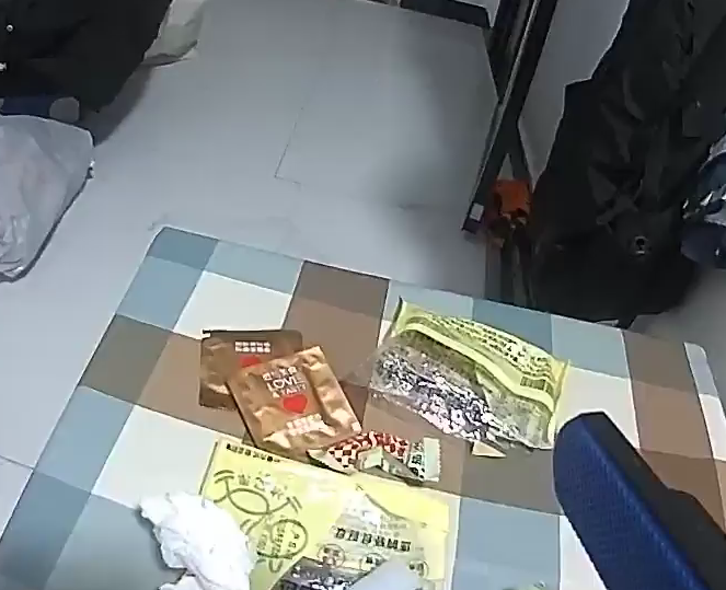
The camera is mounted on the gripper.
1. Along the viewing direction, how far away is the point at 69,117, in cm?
~134.5 cm
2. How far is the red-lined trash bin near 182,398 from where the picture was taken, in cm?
Red-lined trash bin not visible
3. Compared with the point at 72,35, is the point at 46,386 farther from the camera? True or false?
False
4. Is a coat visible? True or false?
True
